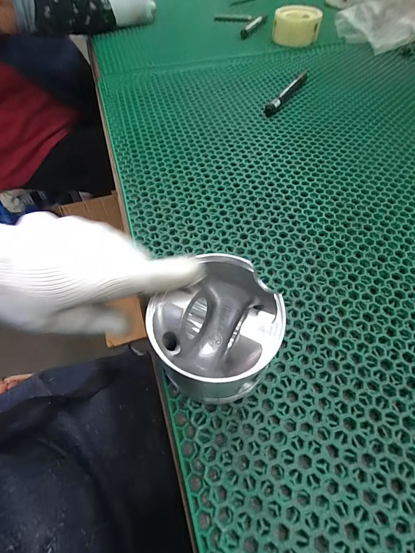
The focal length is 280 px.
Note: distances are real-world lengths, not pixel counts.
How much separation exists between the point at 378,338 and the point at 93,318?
0.235 m

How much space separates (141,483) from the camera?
34.9 centimetres

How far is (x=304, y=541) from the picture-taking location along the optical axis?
176mm

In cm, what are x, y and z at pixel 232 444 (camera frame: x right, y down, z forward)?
(1.9, 12.3, 20.5)

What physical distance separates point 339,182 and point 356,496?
12.61 inches

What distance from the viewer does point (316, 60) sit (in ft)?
1.830

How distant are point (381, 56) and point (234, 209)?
0.518m

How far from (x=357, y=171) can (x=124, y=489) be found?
0.495m

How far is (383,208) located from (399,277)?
0.318ft

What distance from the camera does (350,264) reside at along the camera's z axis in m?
0.286

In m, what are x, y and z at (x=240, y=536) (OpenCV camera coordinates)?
(0.021, 0.164, 0.177)

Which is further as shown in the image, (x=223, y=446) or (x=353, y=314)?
(x=353, y=314)

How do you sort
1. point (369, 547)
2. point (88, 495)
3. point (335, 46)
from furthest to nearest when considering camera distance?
point (335, 46) → point (88, 495) → point (369, 547)

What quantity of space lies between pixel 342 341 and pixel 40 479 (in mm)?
295

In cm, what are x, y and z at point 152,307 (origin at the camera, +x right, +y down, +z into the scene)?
(-3.7, 2.1, 18.6)

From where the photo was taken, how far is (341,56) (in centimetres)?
58.2

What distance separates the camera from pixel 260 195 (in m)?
0.345

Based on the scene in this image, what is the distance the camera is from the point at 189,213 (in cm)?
33.2

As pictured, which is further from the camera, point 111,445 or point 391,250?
point 111,445

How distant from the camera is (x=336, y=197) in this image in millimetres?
339

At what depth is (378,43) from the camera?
55.4 centimetres

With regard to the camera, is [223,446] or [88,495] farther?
[88,495]

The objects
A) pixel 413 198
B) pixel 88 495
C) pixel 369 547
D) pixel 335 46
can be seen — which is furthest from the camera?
pixel 335 46
